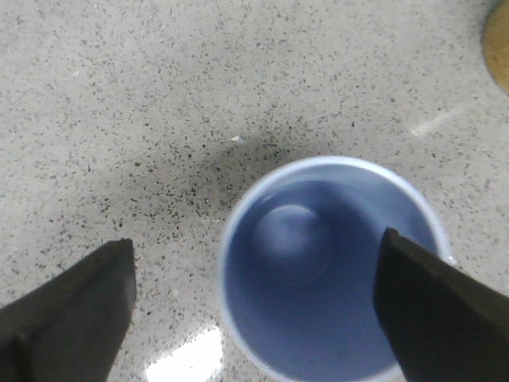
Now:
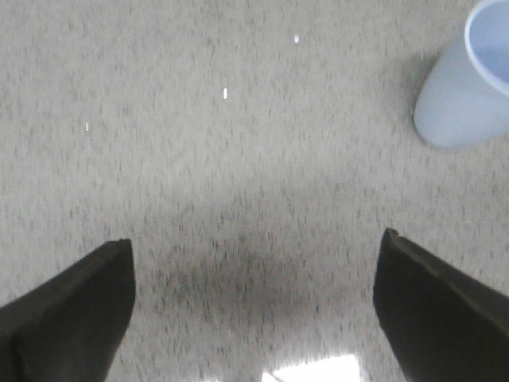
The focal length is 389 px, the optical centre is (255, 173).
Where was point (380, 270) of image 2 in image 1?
on the gripper
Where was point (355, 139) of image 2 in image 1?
[182, 310]
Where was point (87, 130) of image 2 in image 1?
out of view
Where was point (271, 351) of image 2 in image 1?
out of view
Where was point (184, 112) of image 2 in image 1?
out of view
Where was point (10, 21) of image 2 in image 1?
out of view
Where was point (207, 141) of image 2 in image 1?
out of view
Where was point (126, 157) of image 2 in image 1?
out of view
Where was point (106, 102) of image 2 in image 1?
out of view
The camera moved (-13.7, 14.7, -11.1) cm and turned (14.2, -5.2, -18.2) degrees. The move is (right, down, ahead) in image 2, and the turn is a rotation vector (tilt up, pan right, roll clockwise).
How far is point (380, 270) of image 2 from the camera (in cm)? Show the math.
Match in image 1: it moves with the camera, so can't triangulate
Depth by eye ≈ 10.7 cm
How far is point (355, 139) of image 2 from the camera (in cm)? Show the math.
Match in image 1: (182, 310)
Lens distortion: small
With the camera's turn undone = (182, 310) rotated by (-14.2, 5.2, 18.2) degrees = (152, 397)
Shift in y = 397 − 139 = 258 px
Pixels from centre = 397 − 173 = 224 px
Depth = (focal length × move down − pixels from centre × move ahead) ÷ shift = (389 × 14.7 − 224 × (-11.1)) ÷ 258 = (5718.3 − (-2486.4)) ÷ 258 = 8204.7 ÷ 258 = 31.8 cm
